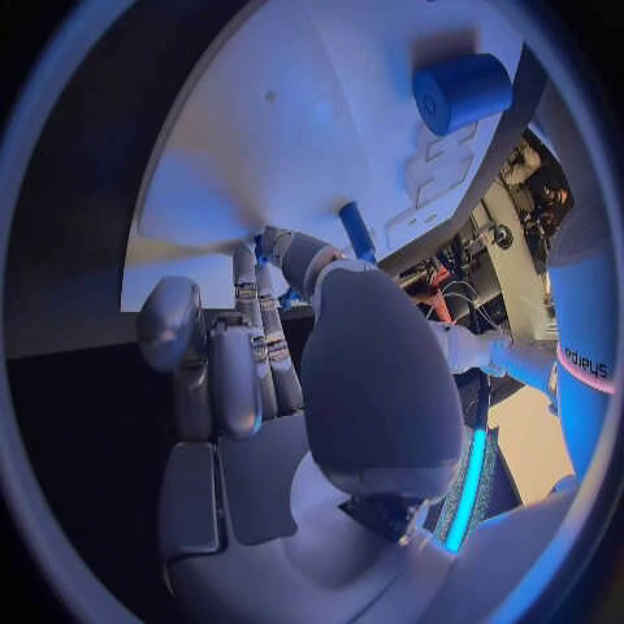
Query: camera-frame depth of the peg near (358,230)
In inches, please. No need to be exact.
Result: 5 in.
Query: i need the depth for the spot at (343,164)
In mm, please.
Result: 101 mm.
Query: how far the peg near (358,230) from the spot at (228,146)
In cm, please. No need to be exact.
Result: 10 cm.
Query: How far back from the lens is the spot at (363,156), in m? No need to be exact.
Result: 0.10 m.
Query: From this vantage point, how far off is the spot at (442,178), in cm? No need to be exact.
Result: 12 cm.
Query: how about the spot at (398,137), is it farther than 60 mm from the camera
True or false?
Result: True.
